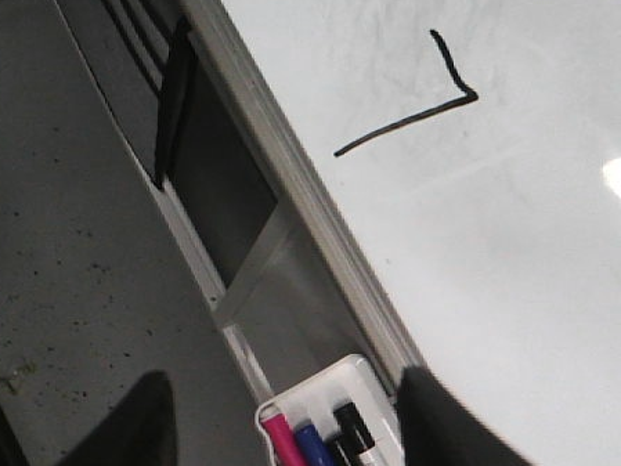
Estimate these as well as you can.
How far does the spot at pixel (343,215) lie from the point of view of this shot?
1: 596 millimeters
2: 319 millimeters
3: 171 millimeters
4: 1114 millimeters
2: 319 millimeters
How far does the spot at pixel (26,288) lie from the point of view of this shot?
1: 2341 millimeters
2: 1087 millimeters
2: 1087 millimeters
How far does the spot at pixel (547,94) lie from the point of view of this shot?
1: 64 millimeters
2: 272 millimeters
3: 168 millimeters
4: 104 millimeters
2: 272 millimeters
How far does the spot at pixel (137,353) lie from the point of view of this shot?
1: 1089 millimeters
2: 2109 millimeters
1: 1089 millimeters
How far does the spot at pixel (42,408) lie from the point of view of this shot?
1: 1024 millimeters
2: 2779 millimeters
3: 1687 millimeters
1: 1024 millimeters
